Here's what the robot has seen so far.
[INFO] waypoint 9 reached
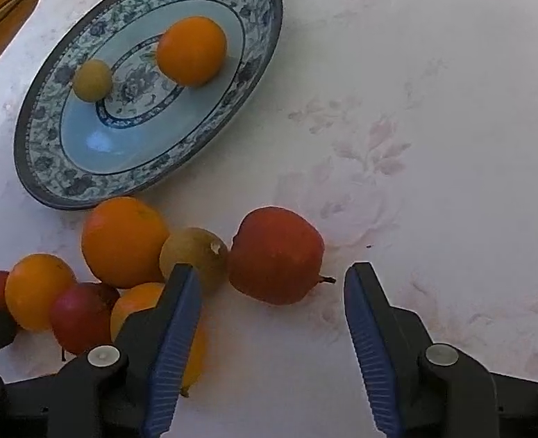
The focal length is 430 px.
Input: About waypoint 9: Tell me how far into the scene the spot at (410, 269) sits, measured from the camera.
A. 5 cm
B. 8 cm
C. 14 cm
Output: C.
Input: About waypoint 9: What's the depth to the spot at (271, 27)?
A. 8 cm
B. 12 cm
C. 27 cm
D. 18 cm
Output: D.
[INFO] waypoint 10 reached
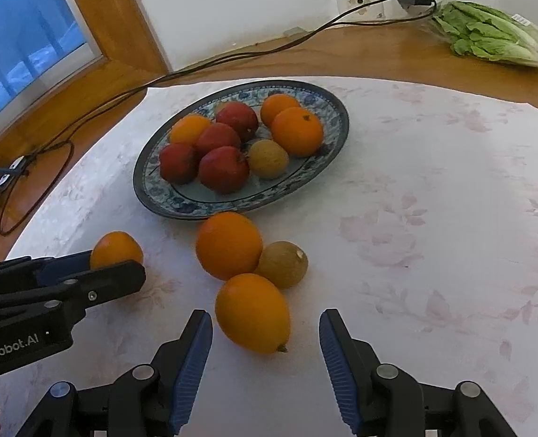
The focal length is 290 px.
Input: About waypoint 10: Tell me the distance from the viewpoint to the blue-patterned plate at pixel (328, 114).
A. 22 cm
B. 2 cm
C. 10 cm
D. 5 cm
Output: A.
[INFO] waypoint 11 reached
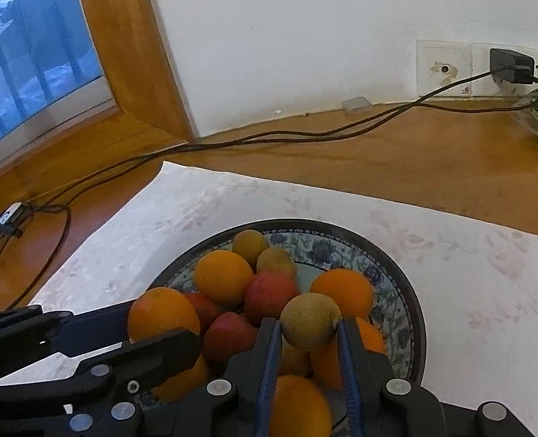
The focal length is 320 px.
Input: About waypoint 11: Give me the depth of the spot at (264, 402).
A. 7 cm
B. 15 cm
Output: A.
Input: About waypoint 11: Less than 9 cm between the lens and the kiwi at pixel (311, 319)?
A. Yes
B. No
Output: B.
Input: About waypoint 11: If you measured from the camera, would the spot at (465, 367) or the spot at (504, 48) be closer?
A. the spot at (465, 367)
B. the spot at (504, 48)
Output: A.
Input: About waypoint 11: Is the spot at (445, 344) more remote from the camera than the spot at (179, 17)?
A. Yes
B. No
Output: B.
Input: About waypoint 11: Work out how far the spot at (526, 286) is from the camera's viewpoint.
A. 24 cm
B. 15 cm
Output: B.
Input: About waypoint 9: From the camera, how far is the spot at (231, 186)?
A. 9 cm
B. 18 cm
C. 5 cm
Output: B.
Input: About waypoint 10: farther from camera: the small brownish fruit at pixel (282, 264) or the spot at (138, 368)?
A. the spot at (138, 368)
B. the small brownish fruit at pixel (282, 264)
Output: B.
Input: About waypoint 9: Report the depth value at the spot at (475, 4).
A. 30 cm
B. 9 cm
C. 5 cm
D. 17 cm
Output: D.
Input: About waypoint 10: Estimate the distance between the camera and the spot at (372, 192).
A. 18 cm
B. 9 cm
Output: A.
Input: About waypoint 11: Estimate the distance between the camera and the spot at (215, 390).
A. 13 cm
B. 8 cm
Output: B.
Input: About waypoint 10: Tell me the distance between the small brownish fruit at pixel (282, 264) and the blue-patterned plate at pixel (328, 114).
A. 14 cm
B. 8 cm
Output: A.
